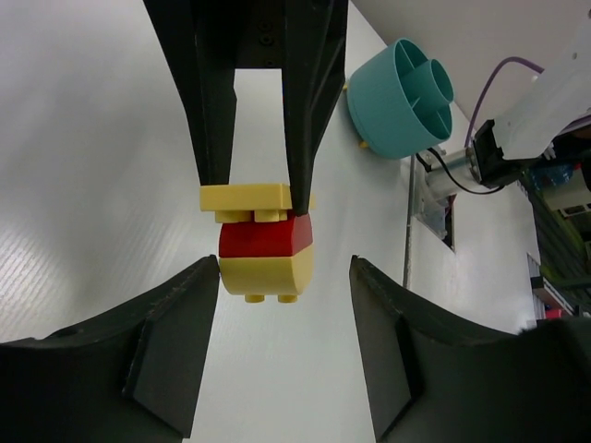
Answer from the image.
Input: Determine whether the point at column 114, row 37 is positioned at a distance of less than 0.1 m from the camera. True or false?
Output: False.
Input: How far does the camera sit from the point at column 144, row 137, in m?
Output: It's roughly 0.292 m from the lens.
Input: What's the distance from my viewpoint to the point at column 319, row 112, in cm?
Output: Its depth is about 17.0 cm.
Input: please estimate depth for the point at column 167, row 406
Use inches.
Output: It's roughly 3.7 in from the lens.
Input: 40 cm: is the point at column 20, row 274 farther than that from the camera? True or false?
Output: False.
